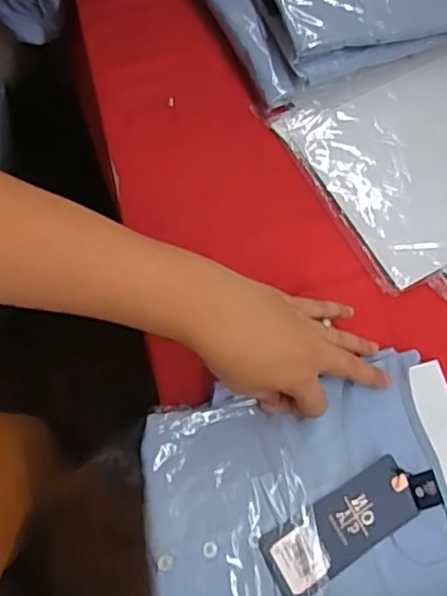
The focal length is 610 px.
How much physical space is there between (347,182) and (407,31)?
0.573 ft

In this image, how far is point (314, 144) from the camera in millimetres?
619

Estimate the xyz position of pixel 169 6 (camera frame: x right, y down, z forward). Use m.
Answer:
(-0.066, -0.355, 0.697)

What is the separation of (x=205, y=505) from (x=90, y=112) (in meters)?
0.727

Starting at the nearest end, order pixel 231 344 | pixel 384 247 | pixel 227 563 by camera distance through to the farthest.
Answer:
1. pixel 231 344
2. pixel 227 563
3. pixel 384 247

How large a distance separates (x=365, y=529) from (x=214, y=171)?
35.5 centimetres

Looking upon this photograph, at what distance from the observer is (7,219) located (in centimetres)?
34.3

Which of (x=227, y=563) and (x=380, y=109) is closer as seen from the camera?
(x=227, y=563)

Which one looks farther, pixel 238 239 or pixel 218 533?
pixel 238 239

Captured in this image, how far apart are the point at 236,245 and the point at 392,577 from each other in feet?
1.002

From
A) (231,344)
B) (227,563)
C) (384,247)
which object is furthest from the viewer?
(384,247)

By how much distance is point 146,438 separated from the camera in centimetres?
50.1

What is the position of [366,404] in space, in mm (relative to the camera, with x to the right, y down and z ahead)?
(119, 85, 525)

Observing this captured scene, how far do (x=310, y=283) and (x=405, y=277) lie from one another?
0.089 metres

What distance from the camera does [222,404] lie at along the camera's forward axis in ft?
1.737

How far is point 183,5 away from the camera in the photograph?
69.8 centimetres

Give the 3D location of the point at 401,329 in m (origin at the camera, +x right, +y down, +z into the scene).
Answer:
(0.160, 0.025, 0.554)

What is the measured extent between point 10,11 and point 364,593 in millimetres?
748

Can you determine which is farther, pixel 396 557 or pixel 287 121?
pixel 287 121

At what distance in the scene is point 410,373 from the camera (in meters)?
0.540

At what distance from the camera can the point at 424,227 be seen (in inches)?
23.04

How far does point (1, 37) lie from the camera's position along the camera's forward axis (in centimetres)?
89.9

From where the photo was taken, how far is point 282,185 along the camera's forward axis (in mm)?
612
